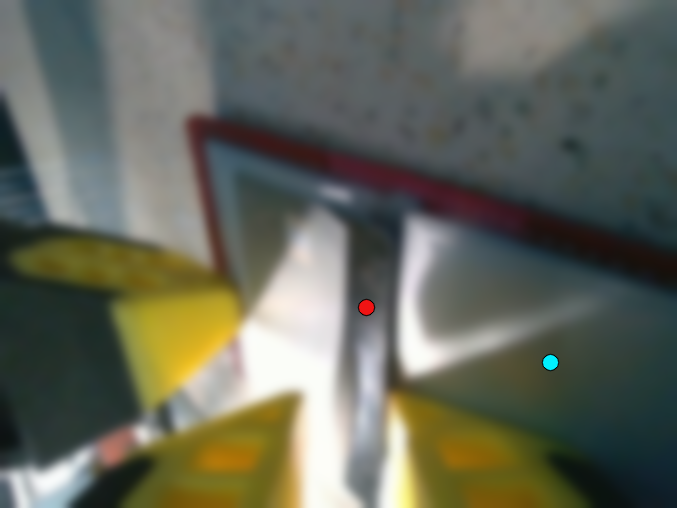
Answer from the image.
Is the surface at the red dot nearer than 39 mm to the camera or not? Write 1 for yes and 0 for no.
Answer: 0
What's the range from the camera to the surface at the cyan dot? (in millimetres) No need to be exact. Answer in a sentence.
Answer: In this image, the depth of the surface at the cyan dot is roughly 62 mm.
